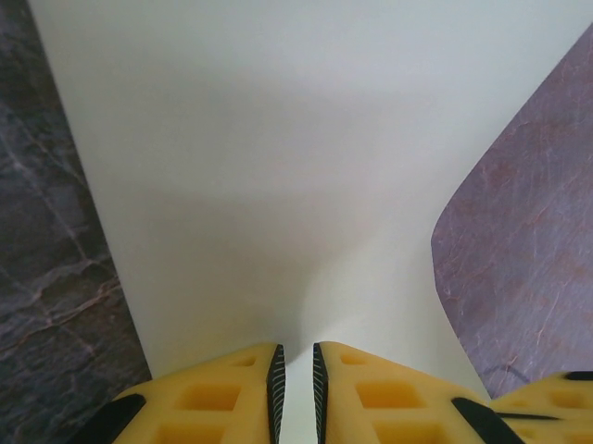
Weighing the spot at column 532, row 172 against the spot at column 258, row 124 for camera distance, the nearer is the spot at column 258, row 124.
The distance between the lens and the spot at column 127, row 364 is 7.0 cm.
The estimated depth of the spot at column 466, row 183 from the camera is 13.5 cm.
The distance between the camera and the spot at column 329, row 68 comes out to 8.2 cm.
